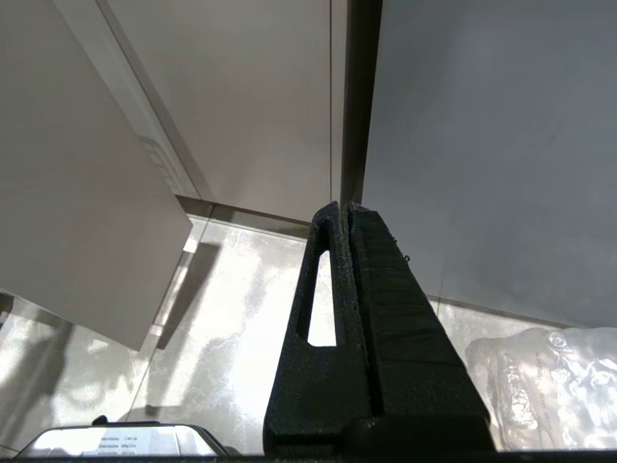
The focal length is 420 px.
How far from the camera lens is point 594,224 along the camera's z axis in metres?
0.574

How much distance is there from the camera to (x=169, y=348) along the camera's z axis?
93.8 centimetres

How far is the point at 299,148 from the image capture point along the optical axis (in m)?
0.730

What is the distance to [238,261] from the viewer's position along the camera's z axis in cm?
100.7

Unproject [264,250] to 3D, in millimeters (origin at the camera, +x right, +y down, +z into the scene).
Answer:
(-107, 46, 1013)

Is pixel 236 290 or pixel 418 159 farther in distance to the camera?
pixel 236 290

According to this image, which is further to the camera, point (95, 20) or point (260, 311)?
point (260, 311)

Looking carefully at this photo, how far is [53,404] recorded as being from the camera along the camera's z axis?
35.16 inches

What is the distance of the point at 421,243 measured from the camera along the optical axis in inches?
29.90

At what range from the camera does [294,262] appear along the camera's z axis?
1.000m

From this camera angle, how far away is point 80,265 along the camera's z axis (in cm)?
62.3

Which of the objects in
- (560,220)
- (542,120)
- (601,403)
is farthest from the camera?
(601,403)

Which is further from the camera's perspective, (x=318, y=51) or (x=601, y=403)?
(x=601, y=403)

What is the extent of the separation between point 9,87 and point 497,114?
52.8 cm

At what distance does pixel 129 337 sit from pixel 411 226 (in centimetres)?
58.7

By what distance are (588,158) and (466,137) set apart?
14.0 cm

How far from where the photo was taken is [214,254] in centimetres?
101.3

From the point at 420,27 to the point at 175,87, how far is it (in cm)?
42.7

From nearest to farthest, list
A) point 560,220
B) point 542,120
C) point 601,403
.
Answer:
point 542,120 → point 560,220 → point 601,403

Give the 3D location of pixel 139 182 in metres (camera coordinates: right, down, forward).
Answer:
(-0.300, -0.088, 0.737)

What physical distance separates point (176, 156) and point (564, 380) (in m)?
0.927

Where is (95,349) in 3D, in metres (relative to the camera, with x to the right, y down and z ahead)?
(-0.484, 0.268, 0.936)

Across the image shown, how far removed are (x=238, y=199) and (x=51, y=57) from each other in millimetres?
527
